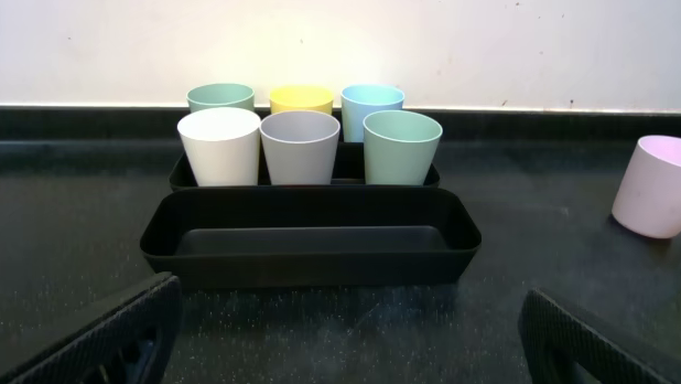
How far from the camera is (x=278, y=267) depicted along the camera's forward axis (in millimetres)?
262

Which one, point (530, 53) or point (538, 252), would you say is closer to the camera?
point (538, 252)

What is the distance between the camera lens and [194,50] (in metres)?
0.433

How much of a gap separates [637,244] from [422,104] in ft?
0.921

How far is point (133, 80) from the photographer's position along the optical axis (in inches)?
17.69

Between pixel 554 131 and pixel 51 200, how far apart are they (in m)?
0.639

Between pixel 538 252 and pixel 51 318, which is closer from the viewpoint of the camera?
pixel 51 318

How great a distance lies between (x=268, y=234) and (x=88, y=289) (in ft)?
0.485

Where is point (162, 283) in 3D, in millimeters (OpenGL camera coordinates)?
(-49, -25, -97)

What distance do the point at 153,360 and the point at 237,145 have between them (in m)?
0.247

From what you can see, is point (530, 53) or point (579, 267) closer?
point (579, 267)

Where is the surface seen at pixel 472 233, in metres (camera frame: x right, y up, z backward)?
(0.105, -0.033, -0.287)

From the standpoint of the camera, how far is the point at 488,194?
40.5 cm

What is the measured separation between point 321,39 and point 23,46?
0.362 meters

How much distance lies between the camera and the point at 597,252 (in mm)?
334

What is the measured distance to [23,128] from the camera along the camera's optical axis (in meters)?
0.465

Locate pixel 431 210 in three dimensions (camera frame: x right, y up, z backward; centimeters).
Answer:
(8.5, -1.7, -33.6)

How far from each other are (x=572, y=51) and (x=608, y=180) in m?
0.172

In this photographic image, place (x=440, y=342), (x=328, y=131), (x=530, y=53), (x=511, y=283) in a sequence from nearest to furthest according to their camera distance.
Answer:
(x=440, y=342) < (x=511, y=283) < (x=328, y=131) < (x=530, y=53)

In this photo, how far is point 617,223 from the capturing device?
375mm

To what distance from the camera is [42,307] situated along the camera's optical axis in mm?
257

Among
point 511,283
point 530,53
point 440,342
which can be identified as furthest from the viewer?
point 530,53

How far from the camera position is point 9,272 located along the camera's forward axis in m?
0.285
